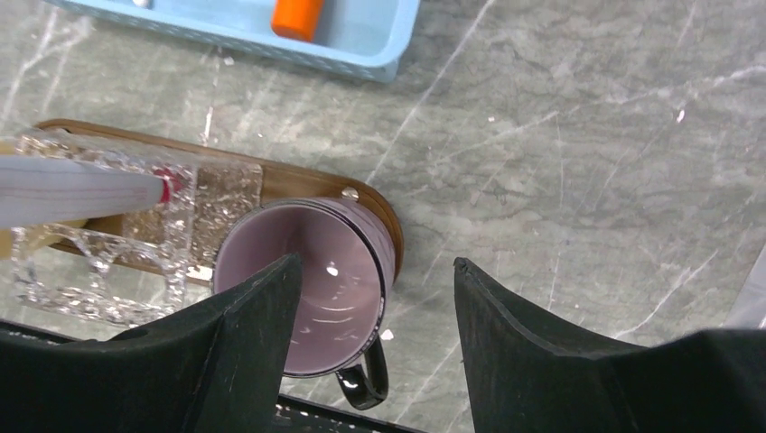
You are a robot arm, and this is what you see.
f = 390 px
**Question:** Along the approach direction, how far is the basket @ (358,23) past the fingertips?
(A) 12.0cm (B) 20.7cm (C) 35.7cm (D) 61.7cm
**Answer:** (B) 20.7cm

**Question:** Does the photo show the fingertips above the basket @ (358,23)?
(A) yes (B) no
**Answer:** (B) no

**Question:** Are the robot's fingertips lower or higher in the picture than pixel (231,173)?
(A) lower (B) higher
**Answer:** (A) lower

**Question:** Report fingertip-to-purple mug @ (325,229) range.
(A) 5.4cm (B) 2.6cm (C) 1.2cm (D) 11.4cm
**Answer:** (D) 11.4cm

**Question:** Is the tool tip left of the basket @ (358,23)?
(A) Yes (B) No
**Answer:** (B) No

